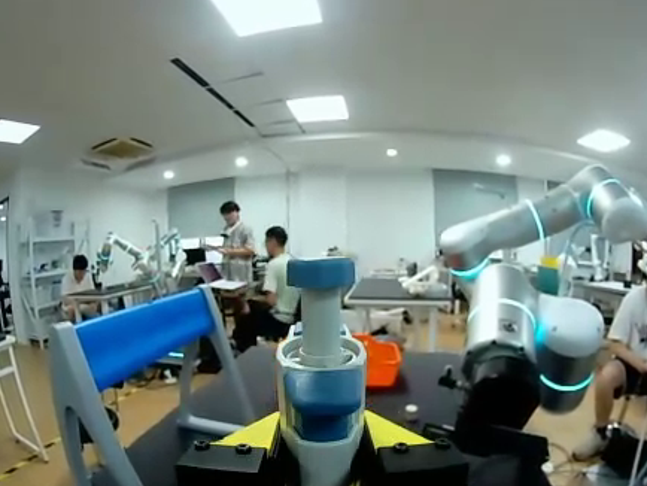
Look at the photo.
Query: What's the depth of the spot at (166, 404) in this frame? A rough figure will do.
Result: roughly 1.9 m
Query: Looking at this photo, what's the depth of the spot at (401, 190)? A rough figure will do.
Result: roughly 5.5 m
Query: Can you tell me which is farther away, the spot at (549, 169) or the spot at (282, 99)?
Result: the spot at (549, 169)
